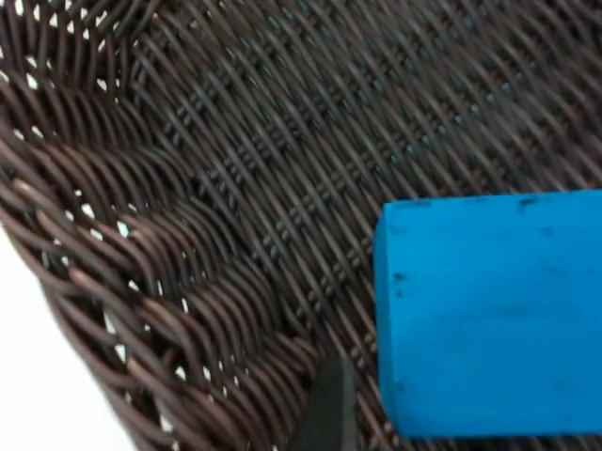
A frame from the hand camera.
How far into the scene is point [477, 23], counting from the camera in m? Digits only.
0.176
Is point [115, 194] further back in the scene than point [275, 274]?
nope
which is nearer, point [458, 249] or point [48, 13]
point [458, 249]
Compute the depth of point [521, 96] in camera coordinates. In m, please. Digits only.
0.173
